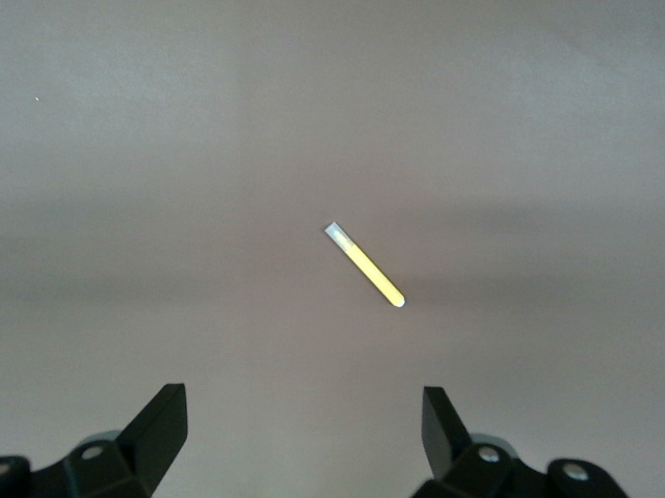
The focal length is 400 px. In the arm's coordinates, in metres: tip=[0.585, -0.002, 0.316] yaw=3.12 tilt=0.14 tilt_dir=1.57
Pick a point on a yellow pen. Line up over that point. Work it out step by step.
Yellow pen: pixel (334, 230)
Spot straight below the gripper: (322, 233)
Error right in the picture ≈ 0.014 m
Error up in the picture ≈ 0.003 m
Picture right, in the arm's axes = (cos(yaw), sin(yaw)) = (cos(3.12), sin(3.12)) = (-1.000, 0.022)
Picture up, in the arm's axes = (-sin(yaw), cos(yaw)) = (-0.022, -1.000)
Move = error right × picture right + error up × picture up = 0.014 × (-1.000, 0.022) + 0.003 × (-0.022, -1.000) = (-0.014, -0.003) m
Target = tip + move = (0.585, -0.002) + (-0.014, -0.003) = (0.571, -0.005) m
Distance to move = √((-0.014)² + (-0.003)²) = 0.014 m
Already lined up (within 0.02 m)? 0.014 < 0.02, so yes
